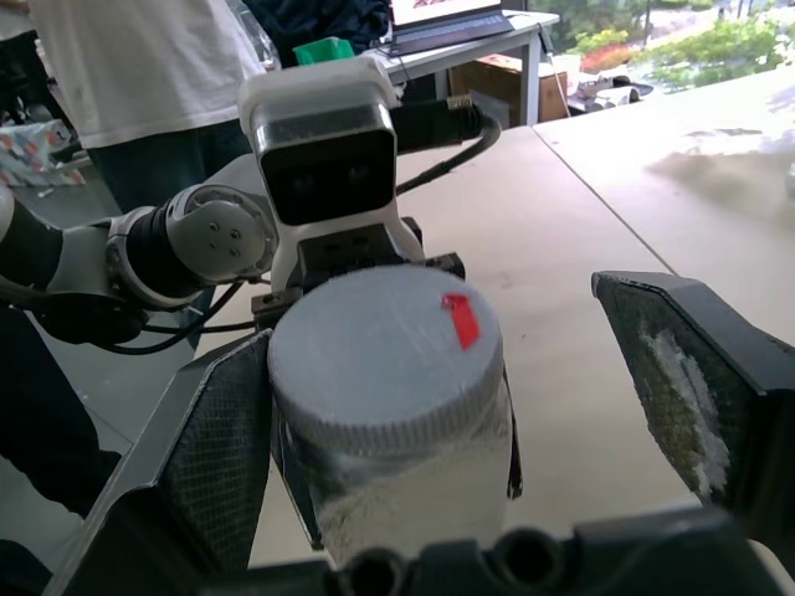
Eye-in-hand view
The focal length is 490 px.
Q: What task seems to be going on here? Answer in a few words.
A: Two robot arms handling a lidded jar
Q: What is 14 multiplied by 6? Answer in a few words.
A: It is 84
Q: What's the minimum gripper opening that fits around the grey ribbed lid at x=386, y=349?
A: From the image, the width of the grey ribbed lid at x=386, y=349 is estimated at 4.3 centimeters.
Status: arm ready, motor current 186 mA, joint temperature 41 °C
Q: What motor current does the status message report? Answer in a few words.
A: 186 mA
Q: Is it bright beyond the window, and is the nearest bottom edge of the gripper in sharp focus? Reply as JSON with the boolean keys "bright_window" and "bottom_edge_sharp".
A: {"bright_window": true, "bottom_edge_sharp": false}
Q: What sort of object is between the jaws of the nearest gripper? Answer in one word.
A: Jar
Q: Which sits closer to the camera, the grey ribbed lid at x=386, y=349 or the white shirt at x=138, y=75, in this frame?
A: From the camera's viewpoint, the closer of the grey ribbed lid at x=386, y=349 and the white shirt at x=138, y=75 is the grey ribbed lid.
